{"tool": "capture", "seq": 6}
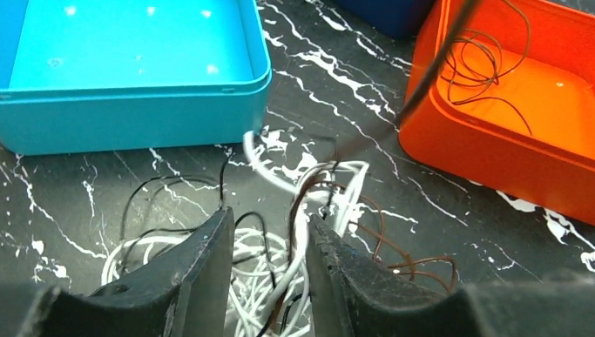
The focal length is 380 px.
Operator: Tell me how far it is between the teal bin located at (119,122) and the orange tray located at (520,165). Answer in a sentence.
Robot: The estimated distance from the orange tray located at (520,165) to the teal bin located at (119,122) is 277 millimeters.
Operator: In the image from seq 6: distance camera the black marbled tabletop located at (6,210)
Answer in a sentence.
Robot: The depth at the black marbled tabletop located at (6,210) is 217 millimeters.
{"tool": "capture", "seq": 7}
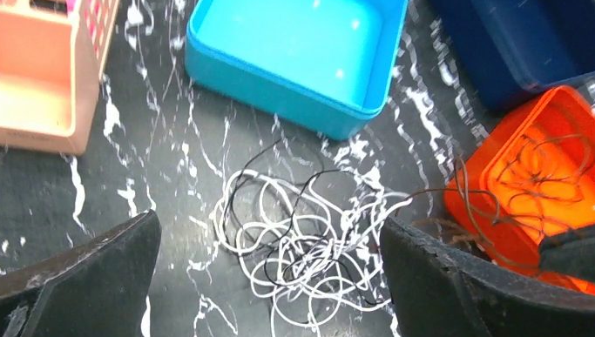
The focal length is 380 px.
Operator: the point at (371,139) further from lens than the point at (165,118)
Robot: Yes
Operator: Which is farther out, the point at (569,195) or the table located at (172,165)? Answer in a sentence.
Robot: Of the point at (569,195) and the table located at (172,165), the one farther from the camera is the point at (569,195).
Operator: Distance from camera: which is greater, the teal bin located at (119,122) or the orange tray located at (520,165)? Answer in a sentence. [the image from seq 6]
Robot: Of the teal bin located at (119,122) and the orange tray located at (520,165), the one farther from the camera is the orange tray.
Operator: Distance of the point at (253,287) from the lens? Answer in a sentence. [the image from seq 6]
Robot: The point at (253,287) is at a depth of 223 millimeters.
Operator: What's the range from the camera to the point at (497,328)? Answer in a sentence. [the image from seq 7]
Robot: The z-distance from the camera to the point at (497,328) is 73 millimeters.
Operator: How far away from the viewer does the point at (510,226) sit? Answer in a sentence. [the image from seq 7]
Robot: As far as I can tell, the point at (510,226) is 348 millimeters from the camera.
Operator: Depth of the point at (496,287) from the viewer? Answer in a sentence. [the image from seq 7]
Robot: The point at (496,287) lies at roughly 79 millimeters from the camera.
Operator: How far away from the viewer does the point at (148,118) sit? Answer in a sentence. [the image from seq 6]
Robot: The estimated depth of the point at (148,118) from the camera is 236 millimeters.
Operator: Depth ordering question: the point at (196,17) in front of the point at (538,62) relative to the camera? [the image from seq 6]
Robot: Yes
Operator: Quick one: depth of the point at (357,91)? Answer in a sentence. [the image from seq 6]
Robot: The point at (357,91) sits 334 millimeters from the camera.
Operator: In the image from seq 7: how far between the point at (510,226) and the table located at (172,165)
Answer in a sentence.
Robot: The direct distance between the point at (510,226) and the table located at (172,165) works out to 305 millimeters.
